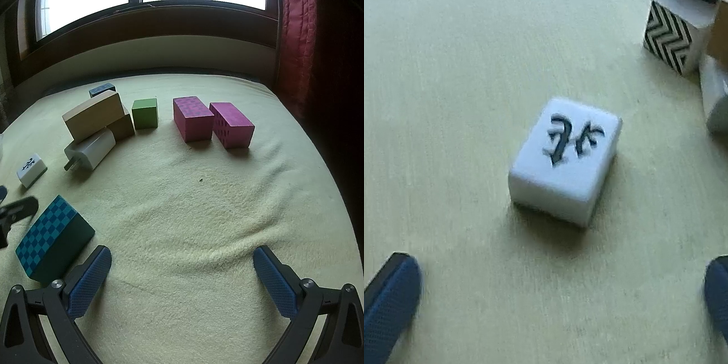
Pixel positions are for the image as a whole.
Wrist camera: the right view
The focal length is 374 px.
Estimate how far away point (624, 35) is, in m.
0.190
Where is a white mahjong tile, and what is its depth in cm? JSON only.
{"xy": [566, 160], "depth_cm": 11.4}
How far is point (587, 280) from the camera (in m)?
0.113
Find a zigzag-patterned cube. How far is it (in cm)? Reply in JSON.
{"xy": [672, 36], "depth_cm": 16.1}
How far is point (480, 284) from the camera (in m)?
0.112
